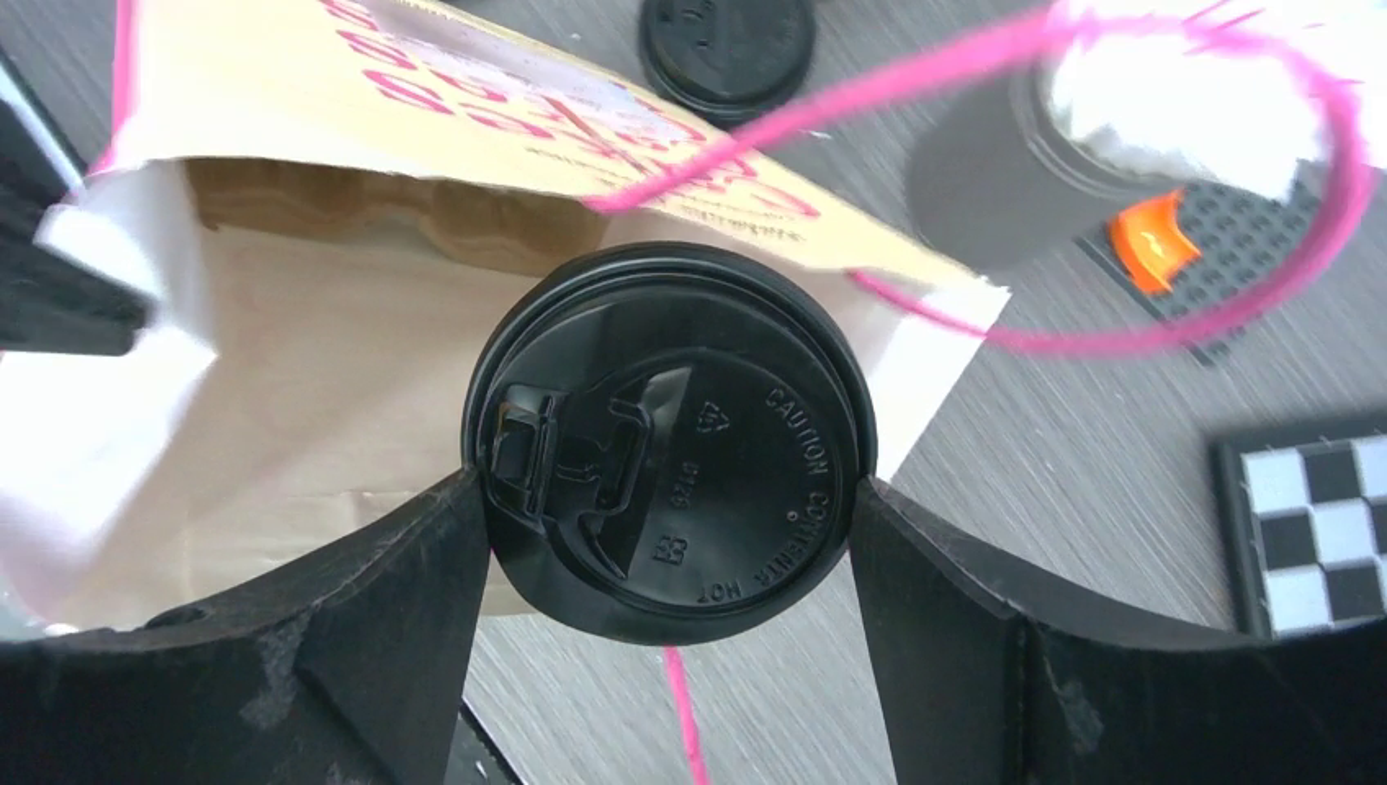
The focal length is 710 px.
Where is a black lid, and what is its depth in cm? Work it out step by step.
Position in the image: (671, 429)
Endpoints: (614, 249), (728, 635)
Span in the image = sqrt((728 - 614)^2 + (635 - 249)^2) = 402 px
Actual span: about 8.4 cm
Distance = focal length * actual span / span in the image = 710 * 8.4 / 402 = 14.8 cm
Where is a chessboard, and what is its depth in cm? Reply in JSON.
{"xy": [1297, 473], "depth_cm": 42.7}
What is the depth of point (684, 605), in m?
0.150
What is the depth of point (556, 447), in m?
0.138
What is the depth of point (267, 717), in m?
0.067
